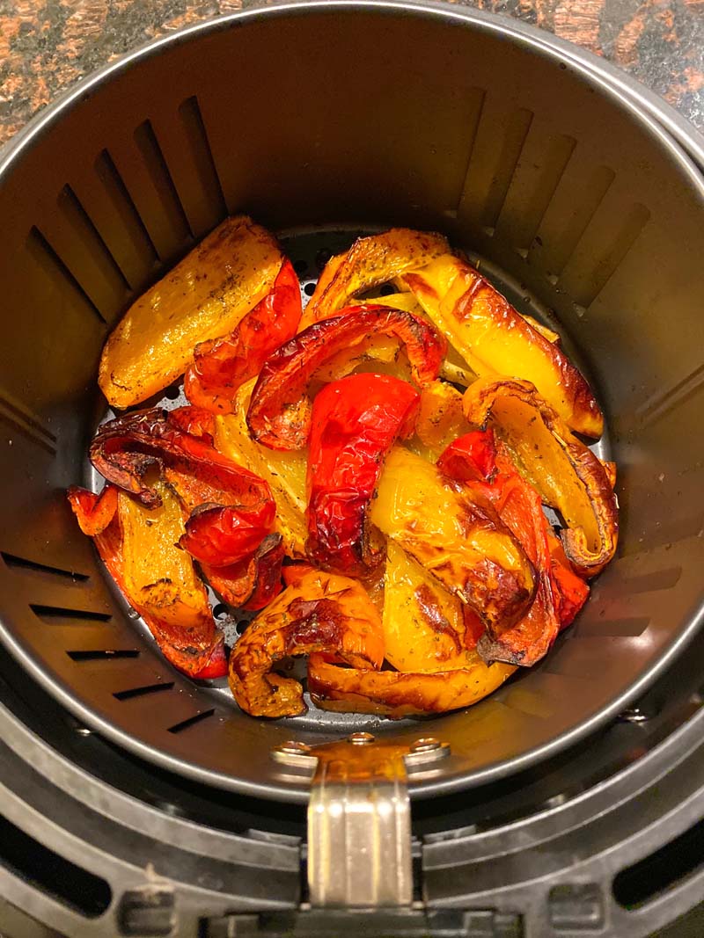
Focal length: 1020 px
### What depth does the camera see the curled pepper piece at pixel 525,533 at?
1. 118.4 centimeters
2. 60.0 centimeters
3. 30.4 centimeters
3

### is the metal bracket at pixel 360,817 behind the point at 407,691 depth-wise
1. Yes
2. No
2

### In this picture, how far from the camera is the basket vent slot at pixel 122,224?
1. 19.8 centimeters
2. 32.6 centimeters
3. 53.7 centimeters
2

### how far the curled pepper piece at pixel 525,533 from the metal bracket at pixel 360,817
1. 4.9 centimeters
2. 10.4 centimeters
2

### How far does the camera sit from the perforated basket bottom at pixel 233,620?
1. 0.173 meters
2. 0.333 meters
2

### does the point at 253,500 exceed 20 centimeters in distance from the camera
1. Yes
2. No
1

